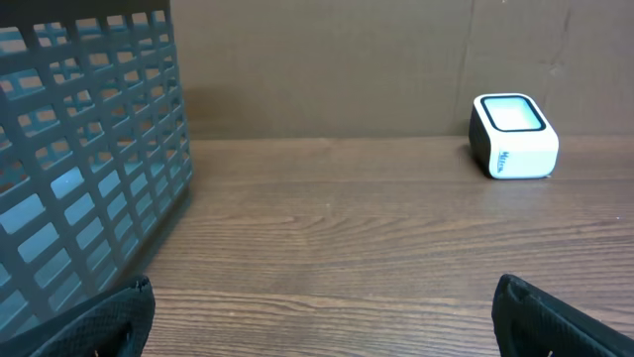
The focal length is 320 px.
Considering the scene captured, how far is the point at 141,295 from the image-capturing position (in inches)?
3.56

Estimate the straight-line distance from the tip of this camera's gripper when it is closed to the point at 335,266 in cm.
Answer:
24.5

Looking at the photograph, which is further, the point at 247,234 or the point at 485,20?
the point at 485,20

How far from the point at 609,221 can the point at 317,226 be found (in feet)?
1.103

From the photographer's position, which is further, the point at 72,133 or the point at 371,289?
the point at 371,289

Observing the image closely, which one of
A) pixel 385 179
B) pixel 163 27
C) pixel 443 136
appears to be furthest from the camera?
pixel 443 136

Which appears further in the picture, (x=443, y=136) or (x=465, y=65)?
(x=443, y=136)

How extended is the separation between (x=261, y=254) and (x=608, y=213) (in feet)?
1.344

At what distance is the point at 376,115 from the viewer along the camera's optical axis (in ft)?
1.974

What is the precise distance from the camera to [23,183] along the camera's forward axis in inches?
7.51

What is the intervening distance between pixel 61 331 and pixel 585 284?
1.254 feet

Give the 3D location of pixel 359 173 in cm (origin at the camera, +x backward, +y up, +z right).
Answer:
(-49.8, 1.0, 6.3)

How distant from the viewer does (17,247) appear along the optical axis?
189mm

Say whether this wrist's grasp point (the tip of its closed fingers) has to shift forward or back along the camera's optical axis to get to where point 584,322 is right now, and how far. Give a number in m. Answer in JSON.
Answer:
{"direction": "back", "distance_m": 0.037}

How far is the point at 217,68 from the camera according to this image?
59.8 centimetres

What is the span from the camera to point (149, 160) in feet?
1.064

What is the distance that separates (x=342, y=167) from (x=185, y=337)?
0.327 metres

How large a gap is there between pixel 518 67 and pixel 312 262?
475 mm

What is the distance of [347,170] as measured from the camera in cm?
51.0

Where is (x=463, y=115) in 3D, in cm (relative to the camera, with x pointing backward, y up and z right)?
(-58.1, 11.6, 26.3)

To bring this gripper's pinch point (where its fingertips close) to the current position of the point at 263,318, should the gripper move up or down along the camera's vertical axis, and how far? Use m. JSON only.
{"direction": "down", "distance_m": 0.090}

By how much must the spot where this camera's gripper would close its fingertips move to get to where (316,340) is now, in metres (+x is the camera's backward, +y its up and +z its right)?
(-0.169, -0.099, 0.000)

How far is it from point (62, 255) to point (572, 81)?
28.09 inches

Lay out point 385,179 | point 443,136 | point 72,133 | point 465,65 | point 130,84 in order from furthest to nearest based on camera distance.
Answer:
point 443,136, point 465,65, point 385,179, point 130,84, point 72,133

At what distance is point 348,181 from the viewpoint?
0.476m

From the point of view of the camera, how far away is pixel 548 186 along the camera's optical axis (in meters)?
0.433

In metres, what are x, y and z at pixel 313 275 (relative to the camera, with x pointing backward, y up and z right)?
(-0.325, -0.096, -0.005)
